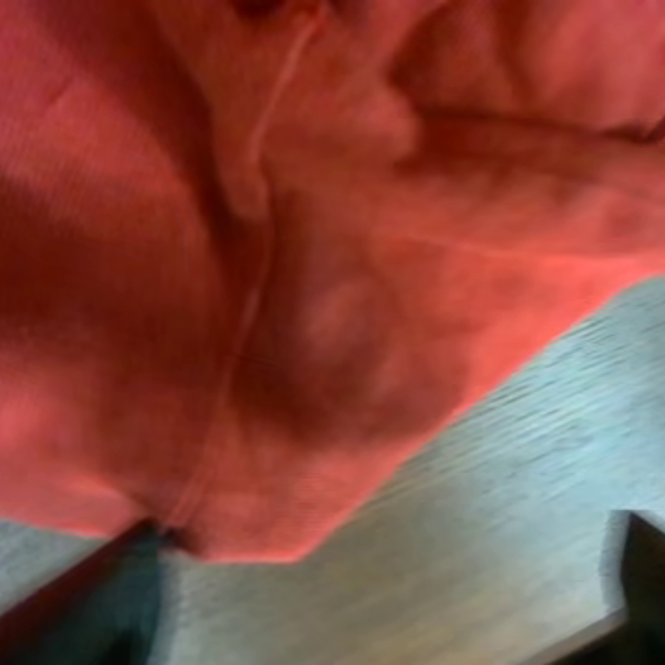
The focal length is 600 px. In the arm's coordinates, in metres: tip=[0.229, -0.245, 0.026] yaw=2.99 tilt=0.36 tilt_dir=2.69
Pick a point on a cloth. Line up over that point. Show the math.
Cloth: at (211, 228)
Going straight down, the gripper lands at: (341, 431)
Error right in the image ~ -0.019 m
Error up in the image ~ 0.043 m
Image right, in the arm's axes = (cos(yaw), sin(yaw)) = (cos(2.99), sin(2.99)) = (-0.989, 0.151)
Image up, in the arm's axes = (-sin(yaw), cos(yaw)) = (-0.151, -0.989)
Move = error right * image right + error up * image up = -0.019 * (-0.989, 0.151) + 0.043 * (-0.151, -0.989) = (0.012, -0.045) m
Target = tip + move = (0.229, -0.245) + (0.012, -0.045) = (0.241, -0.290) m
Distance to move = sqrt(0.012**2 + (-0.045)**2) = 0.047 m
Lined up to begin with (within 0.02 m)? 0.047 >= 0.02, so no
